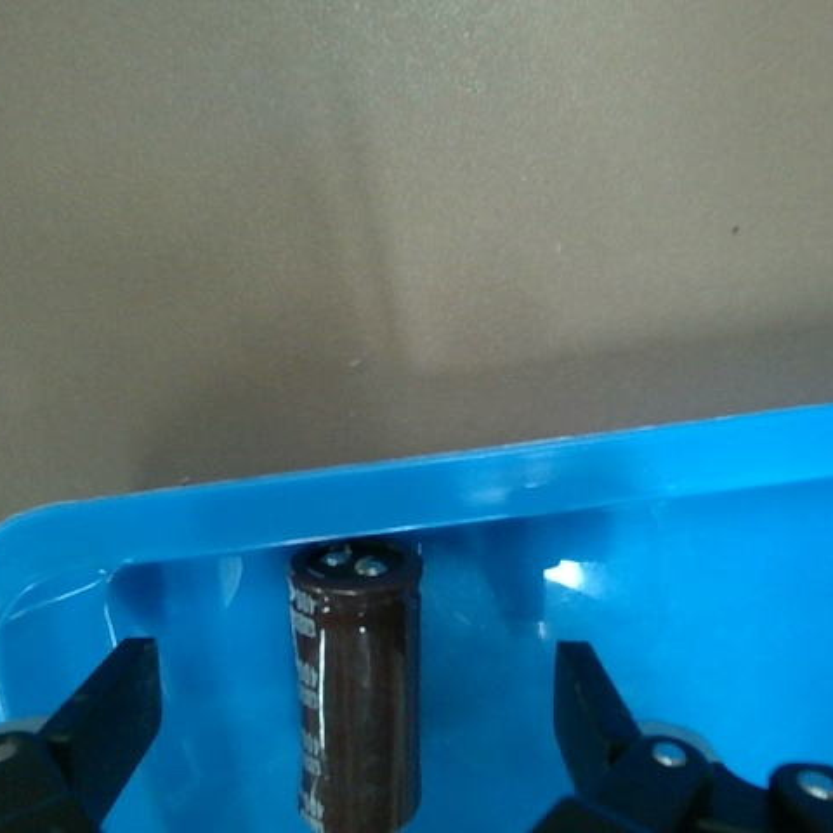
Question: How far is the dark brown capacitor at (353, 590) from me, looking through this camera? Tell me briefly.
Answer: Along the camera's viewing axis, the dark brown capacitor at (353, 590) is 136 mm out.

